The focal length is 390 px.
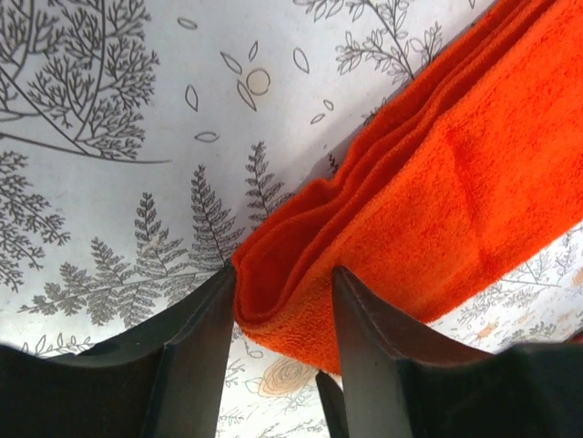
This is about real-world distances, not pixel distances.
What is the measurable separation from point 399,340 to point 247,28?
0.276 ft

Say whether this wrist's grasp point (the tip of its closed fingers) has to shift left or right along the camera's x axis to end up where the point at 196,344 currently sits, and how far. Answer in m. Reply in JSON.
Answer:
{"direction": "left", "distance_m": 0.017}

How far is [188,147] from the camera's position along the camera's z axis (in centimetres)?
11.3

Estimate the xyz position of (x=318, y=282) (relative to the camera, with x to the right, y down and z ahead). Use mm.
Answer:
(10, 24, 147)

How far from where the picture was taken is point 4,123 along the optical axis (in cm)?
9.0

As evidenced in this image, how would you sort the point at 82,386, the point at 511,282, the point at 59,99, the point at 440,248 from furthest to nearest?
the point at 511,282
the point at 440,248
the point at 59,99
the point at 82,386

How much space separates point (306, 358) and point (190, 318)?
0.320ft

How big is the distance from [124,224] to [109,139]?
0.091ft

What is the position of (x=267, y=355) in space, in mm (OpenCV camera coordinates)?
(-12, 67, 193)

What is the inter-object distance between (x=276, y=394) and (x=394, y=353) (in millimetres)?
171

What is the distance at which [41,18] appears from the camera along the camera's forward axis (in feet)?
0.269

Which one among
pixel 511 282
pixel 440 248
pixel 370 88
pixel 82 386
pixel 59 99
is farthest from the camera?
pixel 511 282

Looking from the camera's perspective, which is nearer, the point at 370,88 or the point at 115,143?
the point at 115,143

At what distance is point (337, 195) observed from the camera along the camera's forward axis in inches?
5.48

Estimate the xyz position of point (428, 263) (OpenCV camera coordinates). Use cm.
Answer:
(6.2, 2.0, 17.6)

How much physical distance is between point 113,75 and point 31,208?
1.66 inches

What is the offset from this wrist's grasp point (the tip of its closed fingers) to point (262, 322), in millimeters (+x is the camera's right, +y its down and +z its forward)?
(-7, 17, -6)

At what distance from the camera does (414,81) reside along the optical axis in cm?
13.5

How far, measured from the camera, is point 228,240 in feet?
0.458

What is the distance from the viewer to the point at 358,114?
0.133 metres

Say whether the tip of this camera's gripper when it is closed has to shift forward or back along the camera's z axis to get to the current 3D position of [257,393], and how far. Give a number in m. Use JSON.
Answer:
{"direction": "forward", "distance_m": 0.060}

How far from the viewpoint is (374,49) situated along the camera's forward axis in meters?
0.122

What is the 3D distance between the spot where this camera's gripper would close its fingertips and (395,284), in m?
0.057

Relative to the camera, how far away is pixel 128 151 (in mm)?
106

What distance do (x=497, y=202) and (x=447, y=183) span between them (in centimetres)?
3.8

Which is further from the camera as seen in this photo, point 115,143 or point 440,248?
point 440,248

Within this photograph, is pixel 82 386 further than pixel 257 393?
No
